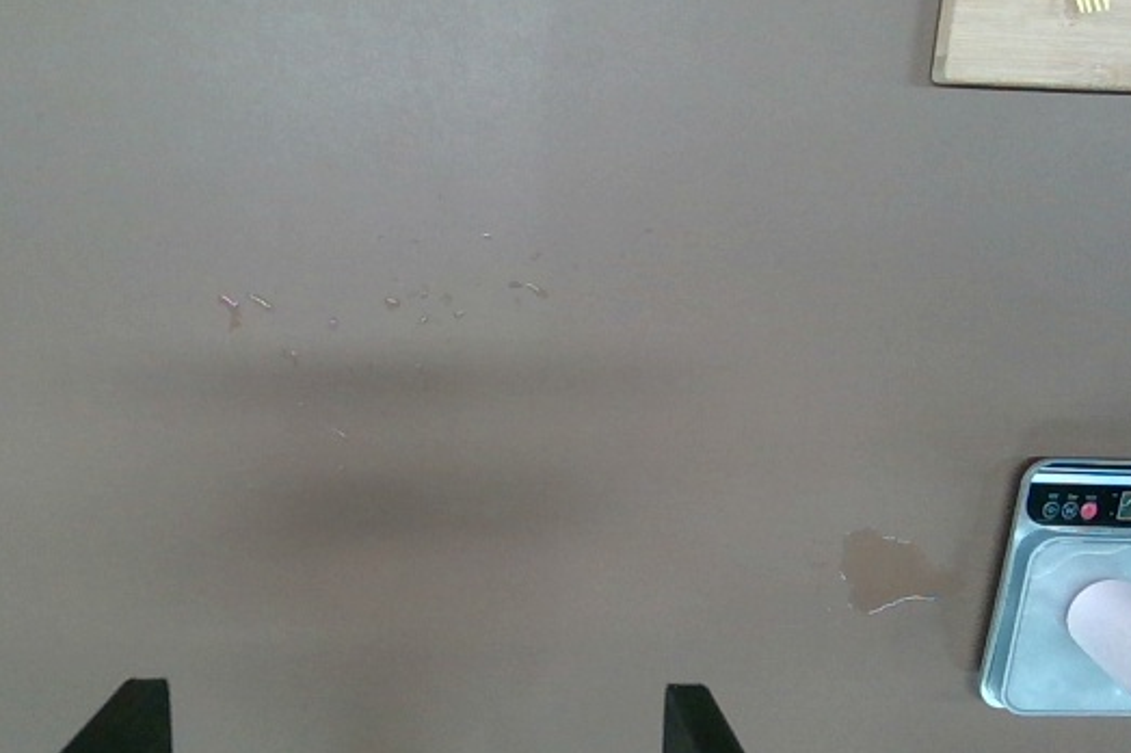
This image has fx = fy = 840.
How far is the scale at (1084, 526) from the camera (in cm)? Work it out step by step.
Physical size ≈ 19.7 cm
Opposite edges: (1060, 715), (1088, 459)
Size in pixels = √((1088 − 1060)² + (715 − 459)²) = 258 px
Distance from the camera = focal length × physical size / size in pixels = 840 × 19.7 / 258 = 64.1 cm
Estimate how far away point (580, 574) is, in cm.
61.6
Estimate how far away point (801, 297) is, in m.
0.575
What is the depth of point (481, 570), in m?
0.611
